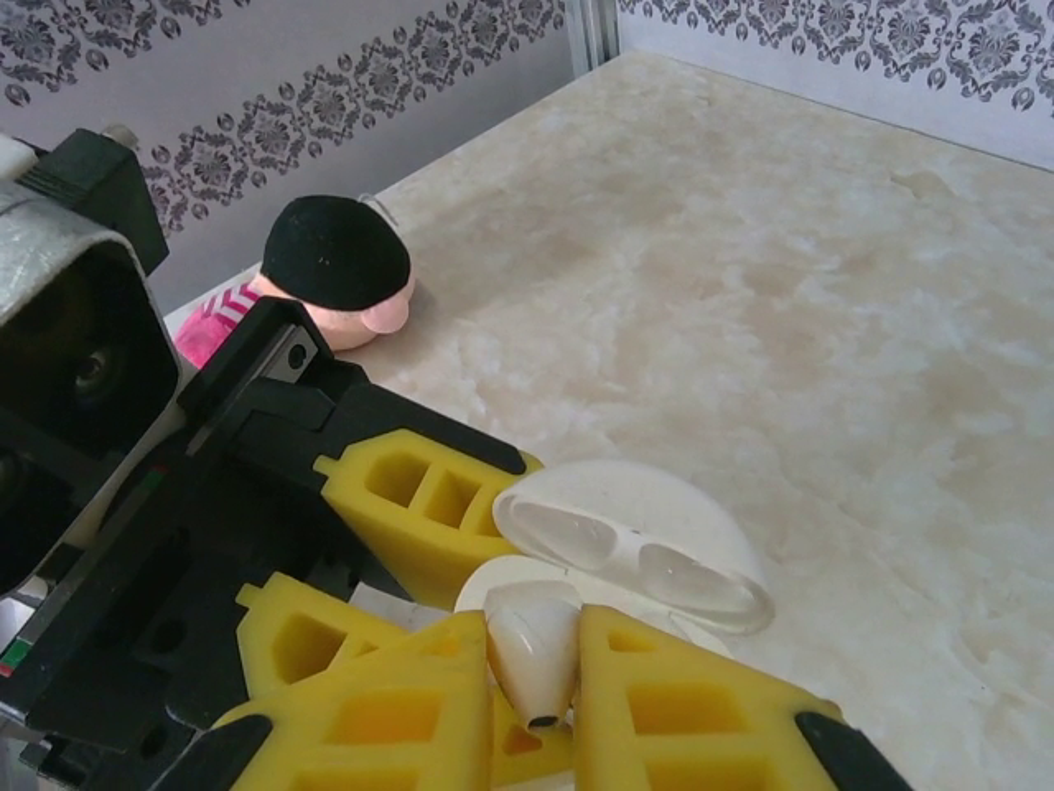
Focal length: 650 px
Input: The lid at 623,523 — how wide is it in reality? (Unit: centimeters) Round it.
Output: approx. 2 centimeters
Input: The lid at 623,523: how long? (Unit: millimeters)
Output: approx. 41 millimeters
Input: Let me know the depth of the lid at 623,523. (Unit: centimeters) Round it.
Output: approx. 10 centimeters
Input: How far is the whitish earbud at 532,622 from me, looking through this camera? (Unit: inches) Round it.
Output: approx. 3 inches
